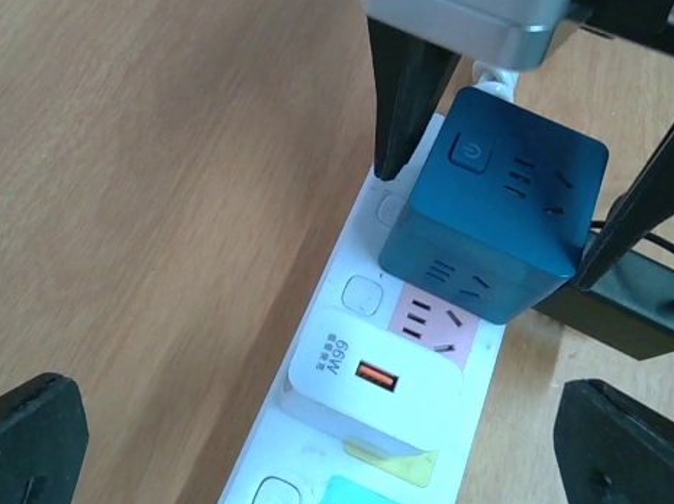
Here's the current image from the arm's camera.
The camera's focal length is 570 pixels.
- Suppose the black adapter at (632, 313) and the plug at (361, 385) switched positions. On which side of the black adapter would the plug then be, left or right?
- right
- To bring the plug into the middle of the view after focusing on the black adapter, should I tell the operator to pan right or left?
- left
